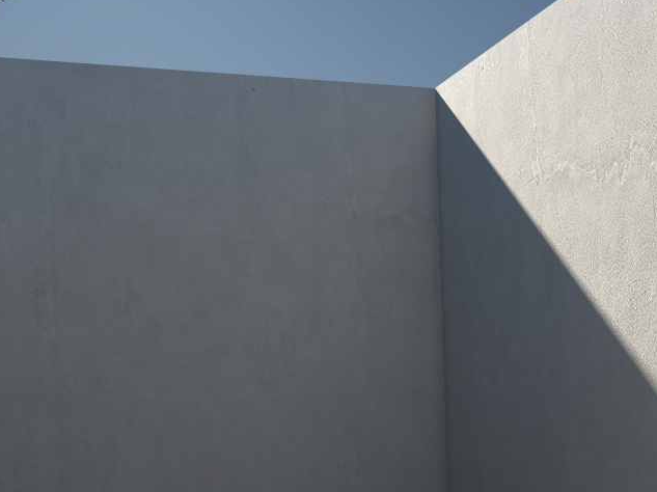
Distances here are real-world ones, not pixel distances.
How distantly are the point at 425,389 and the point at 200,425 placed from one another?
141 cm

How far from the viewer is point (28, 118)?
17.3ft

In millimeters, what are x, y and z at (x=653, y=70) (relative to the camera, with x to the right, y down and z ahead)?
(1312, -710, 3716)

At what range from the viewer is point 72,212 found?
5.28 metres

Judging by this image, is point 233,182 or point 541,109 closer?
point 541,109

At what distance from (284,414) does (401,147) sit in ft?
5.96

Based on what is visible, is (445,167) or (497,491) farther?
(445,167)

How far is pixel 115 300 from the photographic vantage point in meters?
5.28

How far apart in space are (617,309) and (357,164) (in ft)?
7.46

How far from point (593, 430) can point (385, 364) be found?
71.6 inches

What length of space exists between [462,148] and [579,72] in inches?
52.7

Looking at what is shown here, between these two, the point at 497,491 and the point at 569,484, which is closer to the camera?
the point at 569,484

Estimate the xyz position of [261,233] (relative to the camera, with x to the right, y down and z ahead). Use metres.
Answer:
(-0.40, -0.07, 5.55)

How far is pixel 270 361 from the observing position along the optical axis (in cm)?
548

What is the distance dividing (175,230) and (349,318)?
1149 millimetres

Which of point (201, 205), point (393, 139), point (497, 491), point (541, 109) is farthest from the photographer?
point (393, 139)

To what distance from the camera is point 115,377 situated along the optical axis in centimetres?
524

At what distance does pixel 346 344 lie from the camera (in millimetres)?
5612

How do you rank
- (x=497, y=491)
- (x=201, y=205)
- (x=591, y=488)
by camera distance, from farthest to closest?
(x=201, y=205), (x=497, y=491), (x=591, y=488)

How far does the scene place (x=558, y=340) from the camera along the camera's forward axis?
438 cm

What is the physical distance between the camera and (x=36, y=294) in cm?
518

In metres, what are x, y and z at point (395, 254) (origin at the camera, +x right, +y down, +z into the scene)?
(0.42, 0.06, 5.77)

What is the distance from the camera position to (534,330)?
15.2 feet
